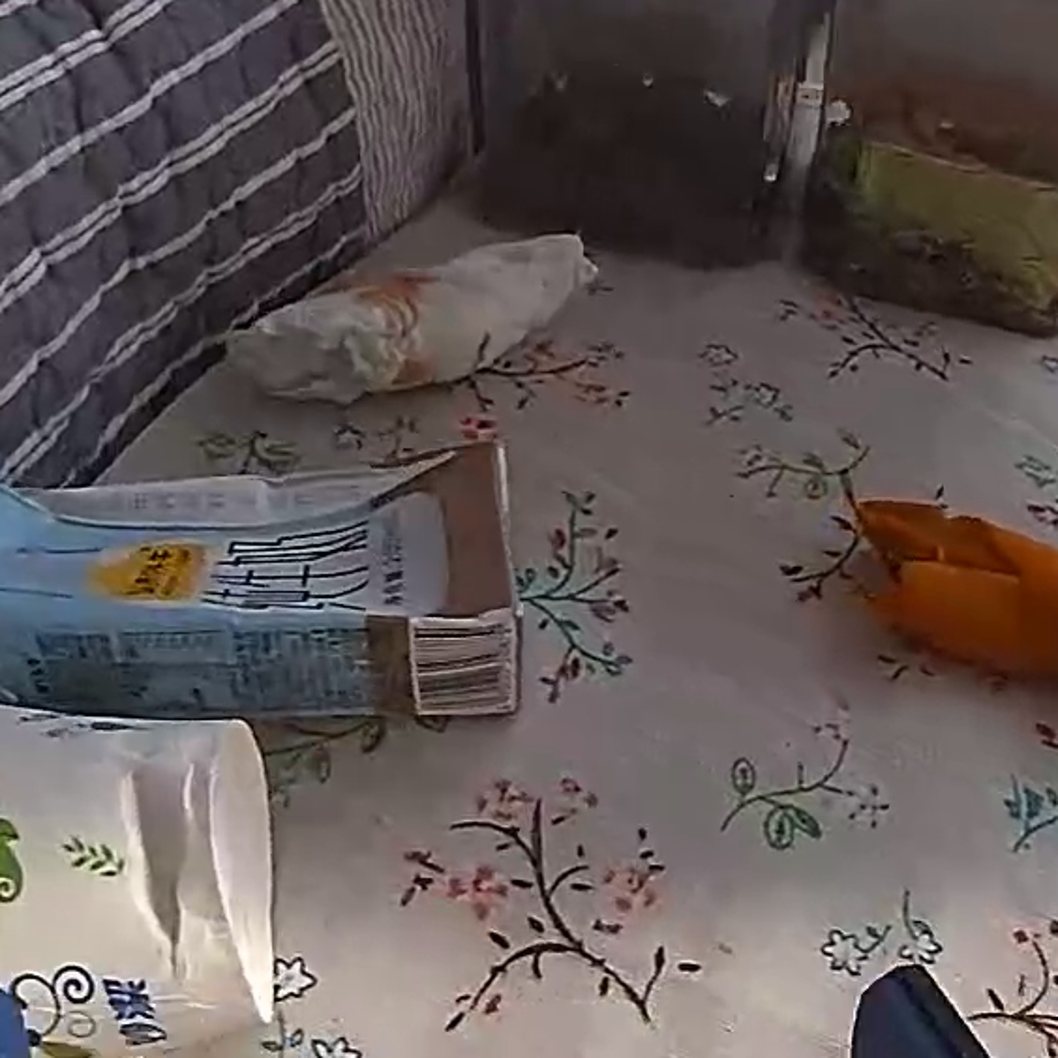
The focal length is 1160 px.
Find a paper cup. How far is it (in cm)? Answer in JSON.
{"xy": [92, 869], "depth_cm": 17.1}
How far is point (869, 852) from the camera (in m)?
0.219
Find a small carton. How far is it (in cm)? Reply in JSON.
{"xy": [353, 589], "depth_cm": 22.9}
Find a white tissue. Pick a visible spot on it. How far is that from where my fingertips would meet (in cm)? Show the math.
Where the fingertips would meet: at (440, 987), depth ≈ 13.1 cm
White tissue: at (447, 319), depth ≈ 28.5 cm
Ahead = object depth − fingertip depth = 28.5 − 13.1 = 15.4 cm
Right of the fingertips ≈ 0.2 cm
Down from the fingertips ≈ -12.8 cm
Distance = √(ahead² + right² + down²) = √(15.4² + 0.2² + (-12.8)²) = 20.0 cm
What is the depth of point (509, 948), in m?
0.212
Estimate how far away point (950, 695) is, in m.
0.239
